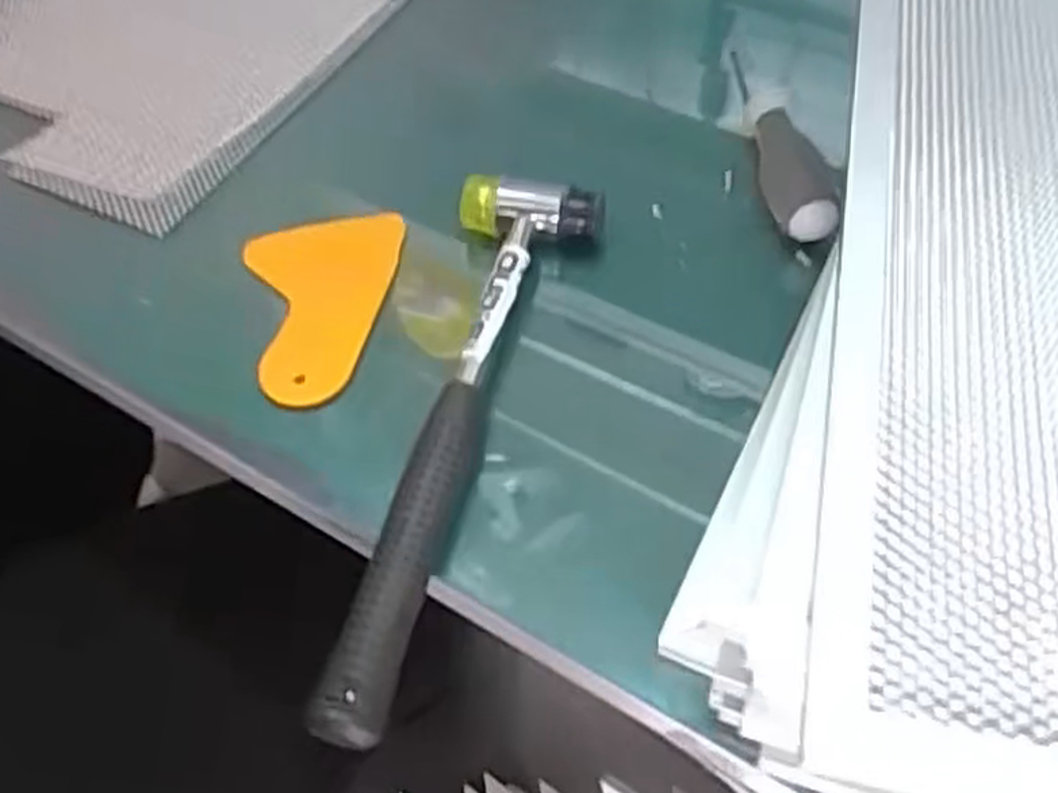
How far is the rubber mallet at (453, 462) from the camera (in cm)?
36.6
